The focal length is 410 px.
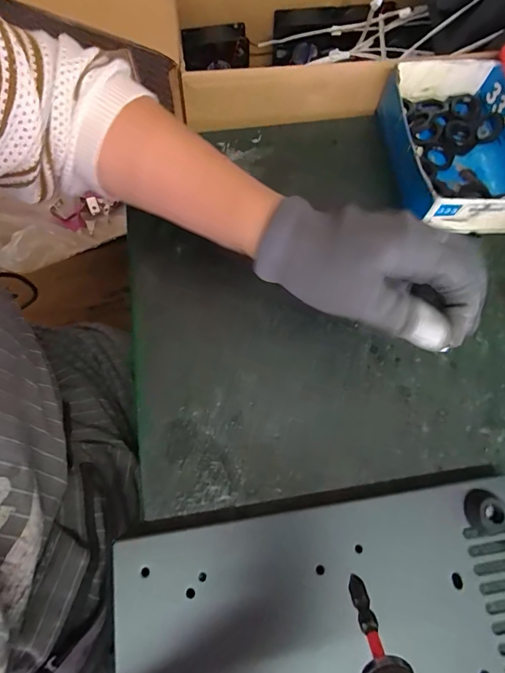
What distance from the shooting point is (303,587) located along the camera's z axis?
0.875ft

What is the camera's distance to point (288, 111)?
393mm

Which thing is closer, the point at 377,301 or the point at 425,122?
the point at 377,301

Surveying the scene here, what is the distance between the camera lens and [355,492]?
29.1 centimetres

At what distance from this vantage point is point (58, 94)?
0.24 meters

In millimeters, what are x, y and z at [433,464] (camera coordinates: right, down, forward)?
(129, 89, 303)

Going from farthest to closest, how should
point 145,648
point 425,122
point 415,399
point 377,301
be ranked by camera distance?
point 425,122 > point 415,399 > point 145,648 > point 377,301

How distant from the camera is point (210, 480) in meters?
0.30

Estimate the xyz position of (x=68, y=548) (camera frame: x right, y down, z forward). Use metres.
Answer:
(-0.132, 0.151, 0.309)

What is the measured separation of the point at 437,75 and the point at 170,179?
0.29m

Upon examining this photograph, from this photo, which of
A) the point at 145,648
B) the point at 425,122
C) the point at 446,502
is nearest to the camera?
the point at 145,648

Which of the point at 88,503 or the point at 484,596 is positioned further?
the point at 88,503

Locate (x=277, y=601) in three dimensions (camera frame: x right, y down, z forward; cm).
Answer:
(1.5, 15.9, 26.5)

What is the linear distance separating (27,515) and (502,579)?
0.29 m

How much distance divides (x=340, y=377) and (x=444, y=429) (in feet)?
0.27

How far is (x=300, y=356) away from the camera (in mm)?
325

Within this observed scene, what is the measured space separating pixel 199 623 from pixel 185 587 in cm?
2.0

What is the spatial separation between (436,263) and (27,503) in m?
0.26

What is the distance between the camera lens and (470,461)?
11.99 inches

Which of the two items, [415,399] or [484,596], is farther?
[415,399]

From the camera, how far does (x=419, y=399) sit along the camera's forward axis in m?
0.32

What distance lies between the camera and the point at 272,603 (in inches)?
10.42

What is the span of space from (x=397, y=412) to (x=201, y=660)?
7.83 inches
